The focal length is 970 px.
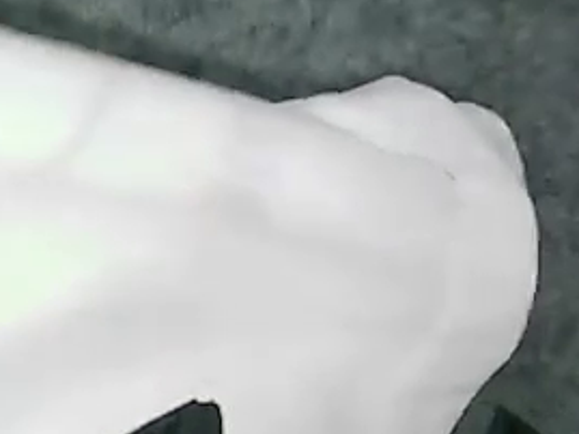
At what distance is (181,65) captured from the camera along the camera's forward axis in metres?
0.211

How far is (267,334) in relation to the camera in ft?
0.737

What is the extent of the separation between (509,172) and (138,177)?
0.083 metres

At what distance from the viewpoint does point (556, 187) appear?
223mm

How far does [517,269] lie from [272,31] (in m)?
0.079

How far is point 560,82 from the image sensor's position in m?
0.219

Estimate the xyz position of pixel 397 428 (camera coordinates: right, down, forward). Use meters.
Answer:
(0.026, 0.052, 0.233)

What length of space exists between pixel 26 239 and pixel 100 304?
22 millimetres

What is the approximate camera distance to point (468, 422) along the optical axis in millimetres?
234

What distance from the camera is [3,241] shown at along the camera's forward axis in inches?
8.47

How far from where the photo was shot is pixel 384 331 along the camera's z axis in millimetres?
227

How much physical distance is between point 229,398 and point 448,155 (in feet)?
0.250

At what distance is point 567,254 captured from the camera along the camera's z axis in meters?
0.227

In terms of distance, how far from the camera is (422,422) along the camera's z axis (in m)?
0.233

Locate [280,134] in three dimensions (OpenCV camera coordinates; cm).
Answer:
(-0.2, -1.8, 21.5)

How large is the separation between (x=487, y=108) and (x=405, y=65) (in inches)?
0.83

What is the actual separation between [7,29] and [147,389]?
0.282ft

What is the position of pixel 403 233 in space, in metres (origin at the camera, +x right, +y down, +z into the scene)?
(0.026, 0.004, 0.222)
